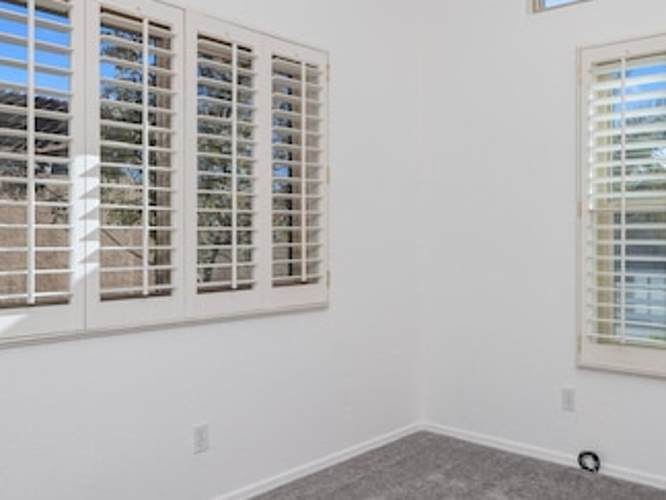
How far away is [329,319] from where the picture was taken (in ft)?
11.8

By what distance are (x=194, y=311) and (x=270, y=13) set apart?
1.48 metres

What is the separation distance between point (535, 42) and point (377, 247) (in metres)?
1.47

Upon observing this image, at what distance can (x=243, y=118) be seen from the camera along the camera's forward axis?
314cm

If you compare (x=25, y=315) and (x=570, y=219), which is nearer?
(x=25, y=315)

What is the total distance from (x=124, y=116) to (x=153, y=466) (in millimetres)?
1421

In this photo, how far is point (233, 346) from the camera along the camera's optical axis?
3155 mm

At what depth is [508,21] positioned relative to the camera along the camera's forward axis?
142 inches

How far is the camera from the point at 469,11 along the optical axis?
3.81 m

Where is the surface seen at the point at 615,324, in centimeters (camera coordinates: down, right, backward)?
(38, 144, -320)

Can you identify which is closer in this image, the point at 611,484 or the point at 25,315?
the point at 25,315

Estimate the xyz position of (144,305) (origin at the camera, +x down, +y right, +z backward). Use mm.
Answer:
(219, -737, -2817)

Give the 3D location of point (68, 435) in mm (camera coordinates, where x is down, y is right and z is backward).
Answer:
(677, -950, -2642)

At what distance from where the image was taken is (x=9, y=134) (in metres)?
2.43

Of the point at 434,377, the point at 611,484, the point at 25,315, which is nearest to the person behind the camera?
the point at 25,315

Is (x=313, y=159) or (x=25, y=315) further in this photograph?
(x=313, y=159)

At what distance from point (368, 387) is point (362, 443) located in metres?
0.31

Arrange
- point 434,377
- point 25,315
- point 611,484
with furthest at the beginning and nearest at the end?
point 434,377
point 611,484
point 25,315

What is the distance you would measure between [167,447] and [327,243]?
1255 millimetres

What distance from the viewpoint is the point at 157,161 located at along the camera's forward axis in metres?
2.87

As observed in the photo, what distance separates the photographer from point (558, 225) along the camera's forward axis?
3.42 meters

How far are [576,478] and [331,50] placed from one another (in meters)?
2.56

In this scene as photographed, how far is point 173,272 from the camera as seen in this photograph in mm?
2914
